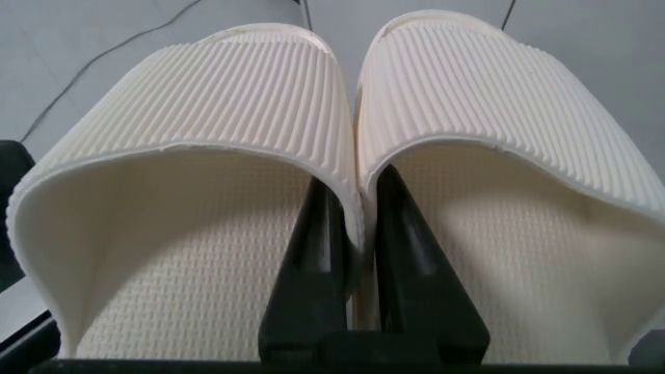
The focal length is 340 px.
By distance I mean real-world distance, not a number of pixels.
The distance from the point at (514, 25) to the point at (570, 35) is 6.7 centimetres.
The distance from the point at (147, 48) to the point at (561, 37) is 102.1 centimetres.
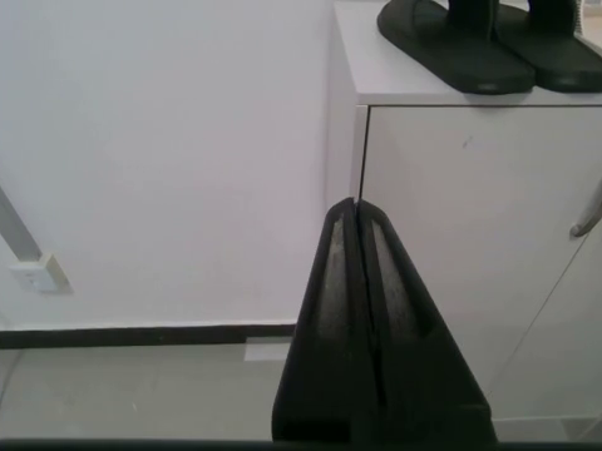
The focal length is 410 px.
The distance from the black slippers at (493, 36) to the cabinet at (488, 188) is 12.0 centimetres.
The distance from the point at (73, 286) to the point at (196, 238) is 26.0 centimetres.
